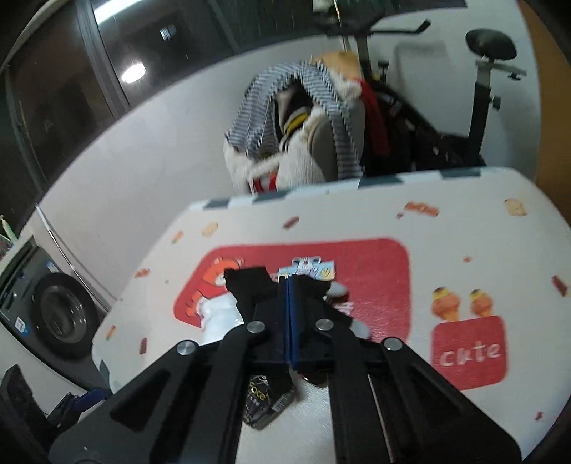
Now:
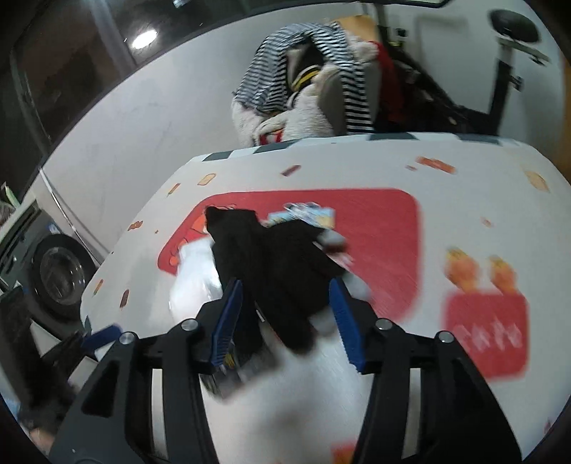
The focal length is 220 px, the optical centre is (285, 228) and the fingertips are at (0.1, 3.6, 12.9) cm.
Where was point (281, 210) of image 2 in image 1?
[287, 264]
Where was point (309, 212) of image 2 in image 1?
[314, 266]
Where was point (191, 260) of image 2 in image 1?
[219, 319]
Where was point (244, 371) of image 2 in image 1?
[277, 405]
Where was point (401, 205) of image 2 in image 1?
[392, 252]
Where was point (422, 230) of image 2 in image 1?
[411, 274]
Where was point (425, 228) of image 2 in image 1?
[414, 271]
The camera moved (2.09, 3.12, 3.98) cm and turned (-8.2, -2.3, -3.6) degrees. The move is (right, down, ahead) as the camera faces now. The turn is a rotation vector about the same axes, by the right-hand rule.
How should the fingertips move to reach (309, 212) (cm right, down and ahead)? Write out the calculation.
Match in image 1: (314, 266)
Lens distortion: small
Without the rotation = (314, 266) rotated by (8.2, 2.3, 3.6) degrees = (321, 236)
Disparity in y = 236 - 212 = 24 px
Pixels from centre = 236 - 228 = 8 px
Depth = (focal length · move down - pixels from centre · move ahead) / disparity = (220 · 3.12 - 8 · 3.98) / 24 = (686.4 - 31.84) / 24 = 654.56 / 24 = 27.3 cm
Right of the camera = (x - centre x) · depth / focal length = (309 - 285) · 27.3 / 220 = 3.0 cm
Down from the camera = (y - centre y) · depth / focal length = (212 - 228) · 27.3 / 220 = -2.0 cm
Offset = (right, down, depth) - fingertips = (3.0, -2.0, 27.3) - (0.1, 3.6, 12.9) = (2.9, -5.6, 14.4) cm
Is that point where the fingertips would close? no
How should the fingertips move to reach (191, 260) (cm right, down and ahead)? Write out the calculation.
Match in image 1: (219, 319)
Lens distortion: small
Without the rotation = (219, 319) rotated by (8.2, 2.3, 3.6) degrees = (227, 279)
Disparity in x = 227 - 191 = 36 px
Pixels from centre = 227 - 285 = -58 px
Depth = (focal length · move right - pixels from centre · move ahead) / disparity = (220 · 2.09 - (-58) · 3.98) / 36 = (459.8 - (-230.84)) / 36 = 690.64 / 36 = 19.2 cm
Right of the camera ≈ -8.9 cm
Down from the camera ≈ 3.0 cm
Offset = (right, down, depth) - fingertips = (-8.9, 3.0, 19.2) - (0.1, 3.6, 12.9) = (-9.0, -0.6, 6.3) cm
Is that point where the fingertips would close? no
